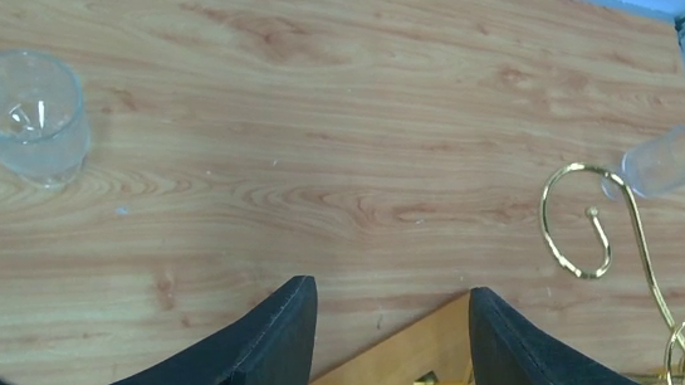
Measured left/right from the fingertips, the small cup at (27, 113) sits 10.8 inches left.
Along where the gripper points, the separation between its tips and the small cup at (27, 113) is 9.2 inches.
